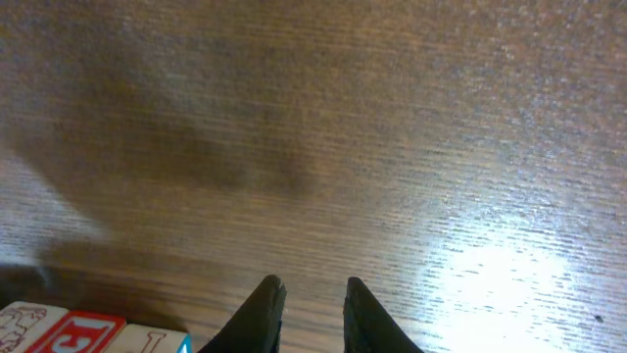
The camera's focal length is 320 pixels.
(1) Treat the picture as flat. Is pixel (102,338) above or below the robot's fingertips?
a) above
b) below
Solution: b) below
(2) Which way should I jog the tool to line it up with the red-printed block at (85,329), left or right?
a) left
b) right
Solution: a) left
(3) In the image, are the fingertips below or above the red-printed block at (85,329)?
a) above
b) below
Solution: a) above
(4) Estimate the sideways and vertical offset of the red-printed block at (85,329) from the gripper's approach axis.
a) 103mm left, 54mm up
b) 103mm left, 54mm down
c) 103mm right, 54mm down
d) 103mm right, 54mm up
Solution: b) 103mm left, 54mm down
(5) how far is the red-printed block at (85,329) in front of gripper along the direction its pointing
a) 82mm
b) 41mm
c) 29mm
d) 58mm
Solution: c) 29mm
